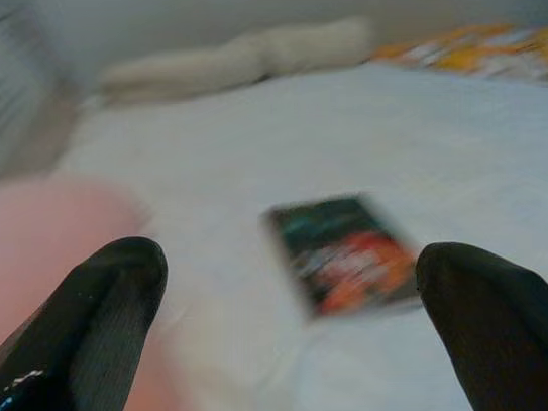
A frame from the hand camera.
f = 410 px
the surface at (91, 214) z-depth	37 cm
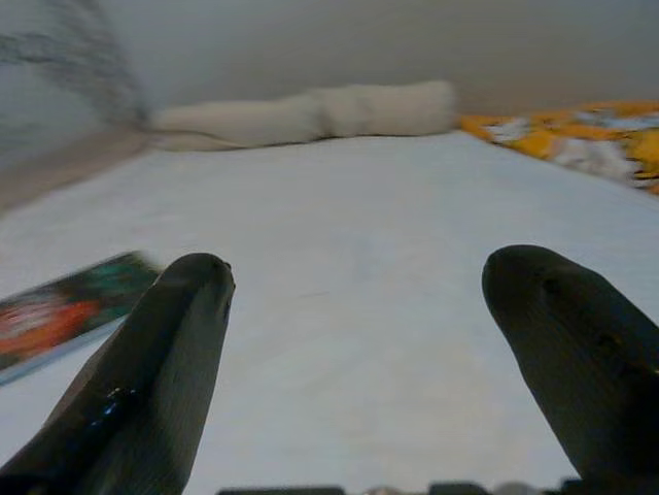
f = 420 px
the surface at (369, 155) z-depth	92 cm
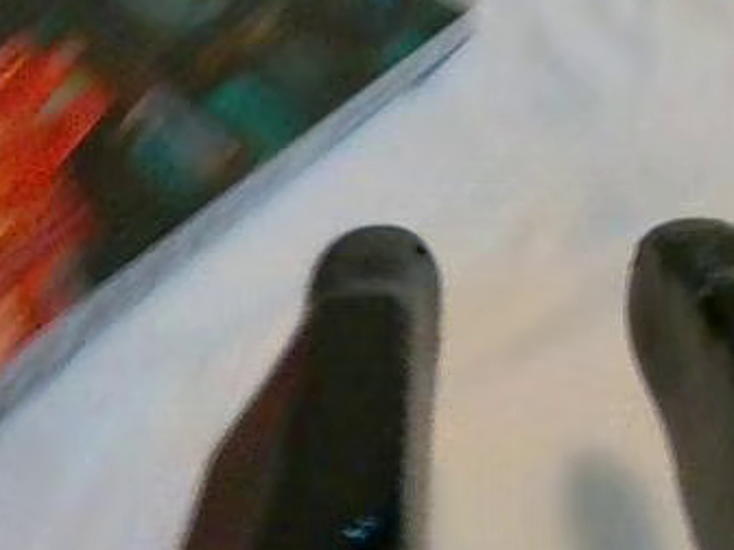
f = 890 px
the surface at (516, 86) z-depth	22 cm
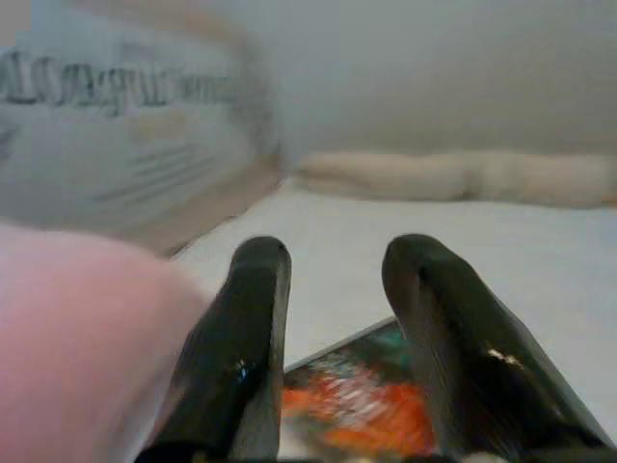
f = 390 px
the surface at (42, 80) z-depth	49 cm
